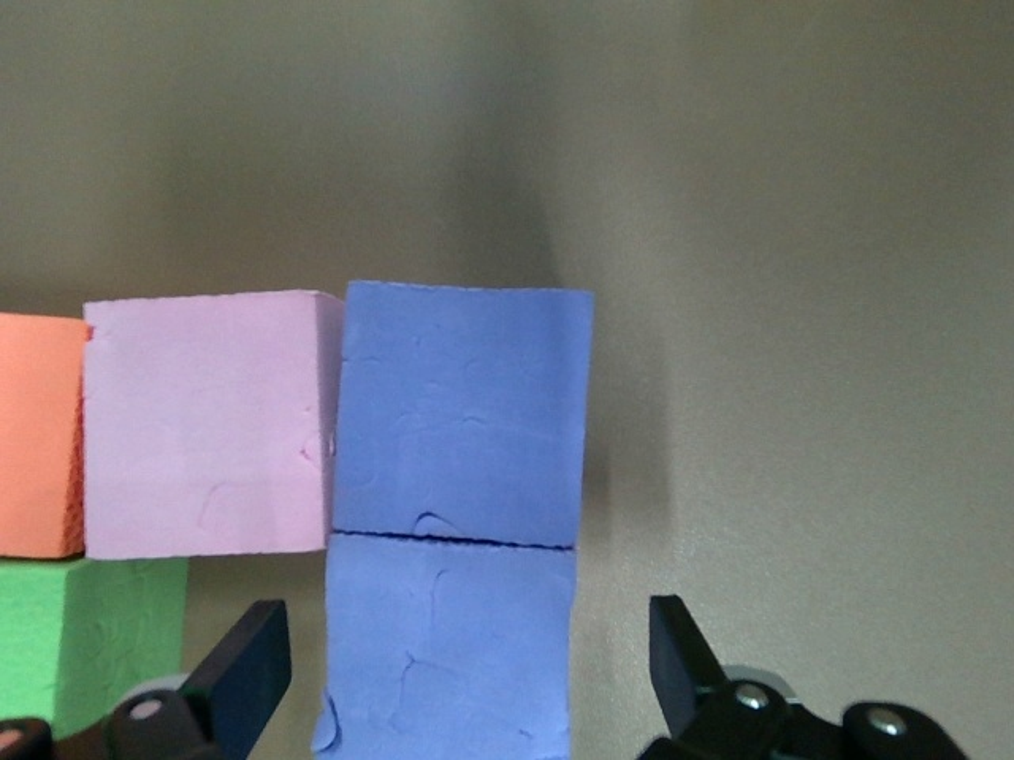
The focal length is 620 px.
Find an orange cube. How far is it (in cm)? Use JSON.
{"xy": [40, 436], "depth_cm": 14.9}
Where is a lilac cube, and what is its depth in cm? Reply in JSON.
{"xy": [209, 423], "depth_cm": 14.7}
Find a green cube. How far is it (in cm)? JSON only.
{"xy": [95, 640], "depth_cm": 16.1}
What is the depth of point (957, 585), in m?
0.19
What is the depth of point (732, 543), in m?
0.19
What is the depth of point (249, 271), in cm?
20.9
